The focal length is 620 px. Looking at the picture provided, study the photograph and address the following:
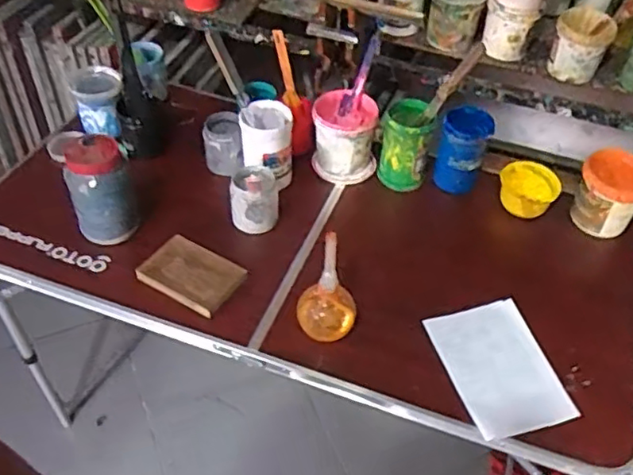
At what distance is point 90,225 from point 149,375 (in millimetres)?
702

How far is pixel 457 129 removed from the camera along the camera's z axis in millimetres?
1148

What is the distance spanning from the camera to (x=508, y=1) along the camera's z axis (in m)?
1.316

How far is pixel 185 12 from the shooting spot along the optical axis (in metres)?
1.519

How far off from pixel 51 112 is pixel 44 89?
0.071 meters

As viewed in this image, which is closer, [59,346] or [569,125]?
[59,346]

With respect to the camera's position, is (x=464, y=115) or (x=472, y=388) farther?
(x=464, y=115)

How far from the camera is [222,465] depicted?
5.038 ft

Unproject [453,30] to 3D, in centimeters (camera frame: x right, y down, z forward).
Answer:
(30.4, -46.0, 136.2)

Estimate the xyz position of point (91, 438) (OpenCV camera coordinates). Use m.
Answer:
(-0.553, 0.497, 1.572)

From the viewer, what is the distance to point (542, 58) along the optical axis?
1454 millimetres

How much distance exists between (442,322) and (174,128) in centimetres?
71.2

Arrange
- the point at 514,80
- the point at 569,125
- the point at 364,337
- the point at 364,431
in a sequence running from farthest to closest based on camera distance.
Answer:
1. the point at 569,125
2. the point at 364,431
3. the point at 514,80
4. the point at 364,337

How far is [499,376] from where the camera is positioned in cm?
94.2

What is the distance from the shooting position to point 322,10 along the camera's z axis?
1.316m

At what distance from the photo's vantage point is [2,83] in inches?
68.00

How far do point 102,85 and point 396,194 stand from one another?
0.608 metres

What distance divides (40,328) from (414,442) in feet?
3.217

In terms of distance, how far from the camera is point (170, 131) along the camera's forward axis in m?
1.343

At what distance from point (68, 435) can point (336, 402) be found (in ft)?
2.173

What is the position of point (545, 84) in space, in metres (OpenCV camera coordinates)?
(0.526, -0.351, 1.393)

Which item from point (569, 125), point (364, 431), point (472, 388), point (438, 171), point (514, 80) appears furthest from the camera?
point (569, 125)

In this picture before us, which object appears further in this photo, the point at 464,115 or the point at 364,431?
the point at 364,431
